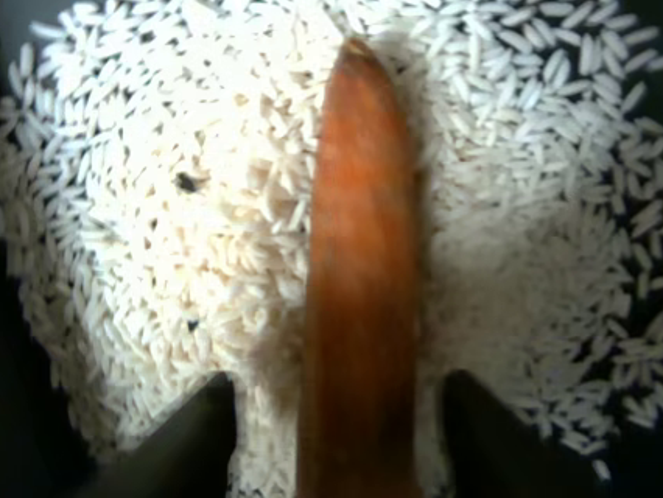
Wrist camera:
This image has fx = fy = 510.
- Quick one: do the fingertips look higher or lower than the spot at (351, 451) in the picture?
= higher
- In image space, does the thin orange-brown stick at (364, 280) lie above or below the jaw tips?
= above
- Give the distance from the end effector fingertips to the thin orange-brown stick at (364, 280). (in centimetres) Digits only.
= 2.5
